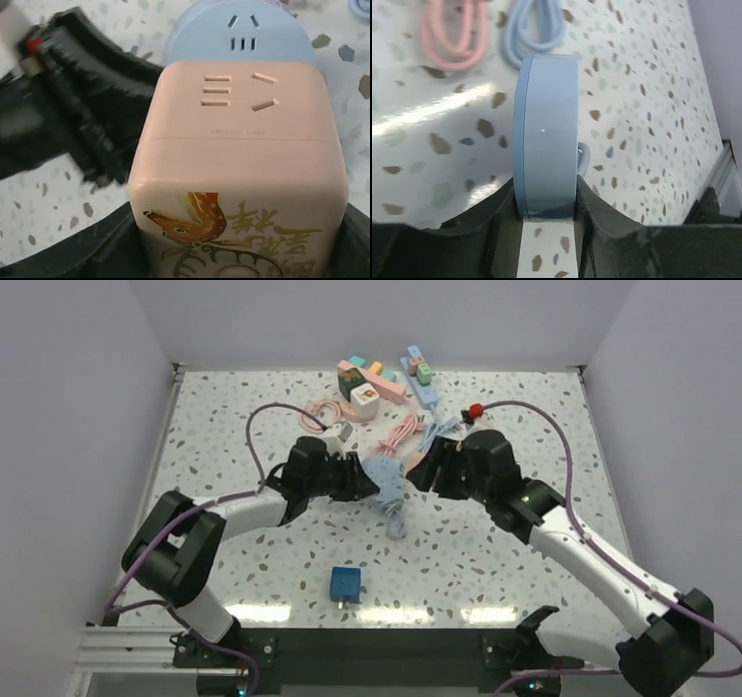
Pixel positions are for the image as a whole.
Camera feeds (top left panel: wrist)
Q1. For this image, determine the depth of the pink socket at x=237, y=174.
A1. 0.095 m

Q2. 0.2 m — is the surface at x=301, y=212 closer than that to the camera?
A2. yes

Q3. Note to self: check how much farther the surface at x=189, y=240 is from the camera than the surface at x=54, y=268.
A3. 0.028 m

